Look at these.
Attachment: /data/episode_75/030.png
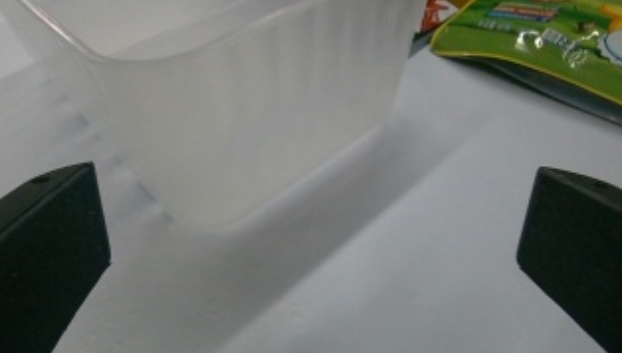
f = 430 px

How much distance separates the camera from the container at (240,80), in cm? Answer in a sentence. It's about 13.0 centimeters away.
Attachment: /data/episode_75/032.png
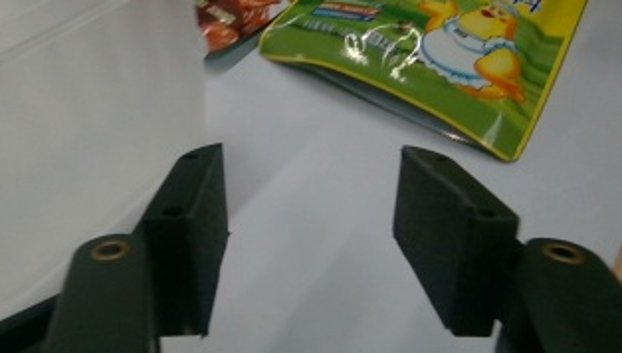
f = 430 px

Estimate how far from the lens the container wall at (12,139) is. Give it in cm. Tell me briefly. 11.2 centimeters or so.
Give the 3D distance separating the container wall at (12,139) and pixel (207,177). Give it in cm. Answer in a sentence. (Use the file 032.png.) That's roughly 6.2 centimeters.
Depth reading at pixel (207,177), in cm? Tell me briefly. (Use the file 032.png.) Approximately 9.3 centimeters.
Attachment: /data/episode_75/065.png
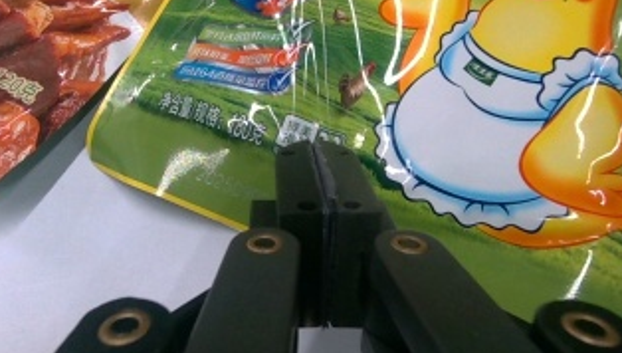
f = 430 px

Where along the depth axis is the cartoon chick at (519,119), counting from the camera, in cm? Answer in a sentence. The camera is 10.3 centimeters from the cartoon chick at (519,119).
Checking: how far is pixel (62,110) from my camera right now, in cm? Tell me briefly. Close to 12.6 centimeters.
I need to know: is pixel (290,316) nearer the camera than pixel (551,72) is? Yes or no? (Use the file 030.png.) yes
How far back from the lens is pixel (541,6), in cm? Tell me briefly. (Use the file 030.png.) Maybe 26.5 centimeters.
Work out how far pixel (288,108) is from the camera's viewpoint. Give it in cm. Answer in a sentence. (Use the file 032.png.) Its depth is about 22.7 centimeters.
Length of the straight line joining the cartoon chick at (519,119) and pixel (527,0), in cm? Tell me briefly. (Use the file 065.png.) Approximately 3.2 centimeters.
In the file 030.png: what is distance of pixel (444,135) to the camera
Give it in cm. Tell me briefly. 22.5 centimeters.
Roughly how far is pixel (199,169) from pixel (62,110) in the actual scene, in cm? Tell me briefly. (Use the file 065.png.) Looks like 5.2 centimeters.
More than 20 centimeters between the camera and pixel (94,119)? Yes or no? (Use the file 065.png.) no
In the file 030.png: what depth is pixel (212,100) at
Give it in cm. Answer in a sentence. It's roughly 12.8 centimeters from the lens.
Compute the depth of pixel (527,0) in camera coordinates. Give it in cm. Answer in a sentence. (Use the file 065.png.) It's roughly 11.2 centimeters from the lens.
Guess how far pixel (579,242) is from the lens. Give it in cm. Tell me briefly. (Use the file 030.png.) About 8.3 centimeters from the camera.
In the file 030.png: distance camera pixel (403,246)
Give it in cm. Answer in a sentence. Its depth is about 17.9 centimeters.
